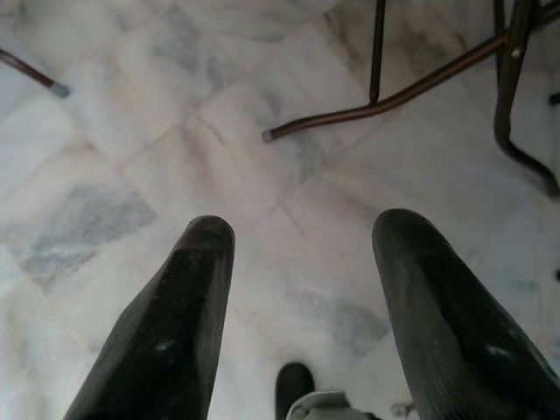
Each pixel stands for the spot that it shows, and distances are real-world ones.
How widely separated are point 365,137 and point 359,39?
27.0 centimetres

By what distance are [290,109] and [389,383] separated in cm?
56.8

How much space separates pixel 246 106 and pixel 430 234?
73.2 cm

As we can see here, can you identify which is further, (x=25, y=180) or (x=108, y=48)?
(x=108, y=48)

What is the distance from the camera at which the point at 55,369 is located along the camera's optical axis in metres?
0.61

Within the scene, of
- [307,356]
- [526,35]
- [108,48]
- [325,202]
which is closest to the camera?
[526,35]

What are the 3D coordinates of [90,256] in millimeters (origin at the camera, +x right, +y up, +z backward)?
(-356, -88, -666)

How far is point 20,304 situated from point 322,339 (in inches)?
21.45

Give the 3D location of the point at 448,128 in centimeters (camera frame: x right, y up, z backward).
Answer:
(38.3, 18.7, -81.3)

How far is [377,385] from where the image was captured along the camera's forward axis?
61.5 cm

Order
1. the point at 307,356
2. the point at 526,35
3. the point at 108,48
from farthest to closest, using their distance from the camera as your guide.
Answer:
1. the point at 108,48
2. the point at 307,356
3. the point at 526,35

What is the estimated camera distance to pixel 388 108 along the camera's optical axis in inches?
23.63

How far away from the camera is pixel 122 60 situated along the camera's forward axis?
81.1cm

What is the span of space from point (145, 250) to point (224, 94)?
14.65 inches

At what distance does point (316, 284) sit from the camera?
662 mm

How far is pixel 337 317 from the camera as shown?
0.65 meters

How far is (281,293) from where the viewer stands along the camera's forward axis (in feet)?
2.15

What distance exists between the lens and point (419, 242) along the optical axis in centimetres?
8.3

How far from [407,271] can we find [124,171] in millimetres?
726

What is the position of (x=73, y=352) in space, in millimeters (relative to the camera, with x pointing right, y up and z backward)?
(-361, -248, -621)

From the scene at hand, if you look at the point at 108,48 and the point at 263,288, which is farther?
the point at 108,48

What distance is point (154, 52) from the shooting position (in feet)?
2.69
